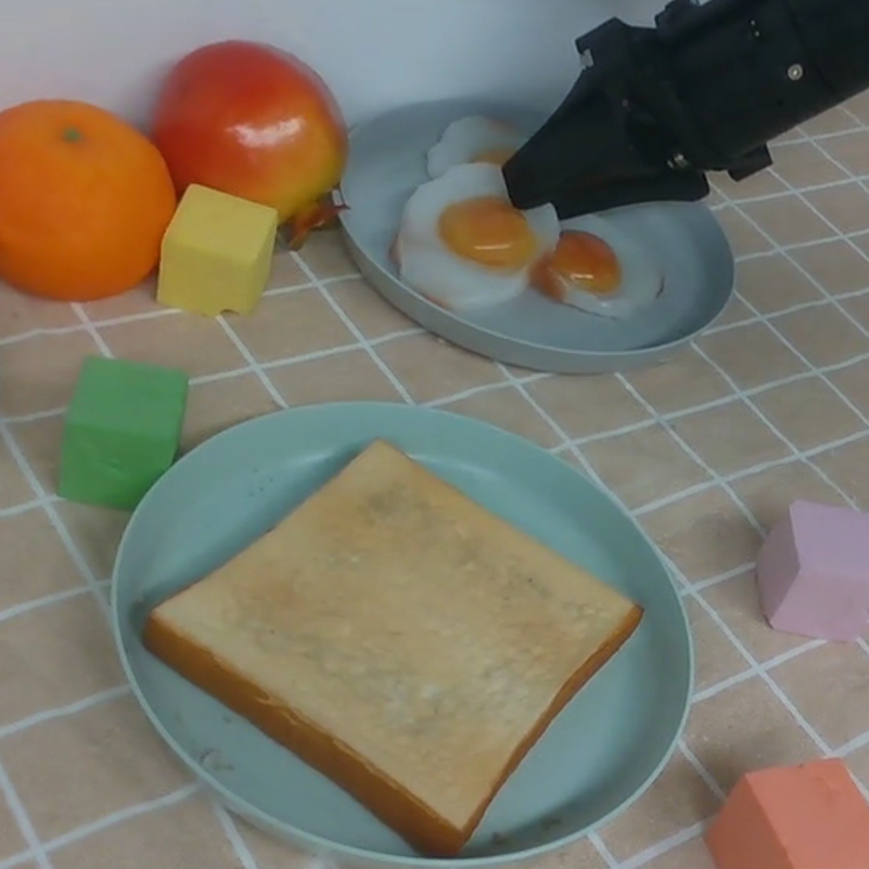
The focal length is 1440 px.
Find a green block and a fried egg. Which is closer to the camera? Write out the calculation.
Green block: pixel (123, 422), depth ≈ 48.7 cm
Fried egg: pixel (472, 246), depth ≈ 61.7 cm
Comparison: 48.7 < 61.7
Closer to the camera: green block
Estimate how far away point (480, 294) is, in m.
0.626
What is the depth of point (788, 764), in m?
0.462
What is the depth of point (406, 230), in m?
0.632
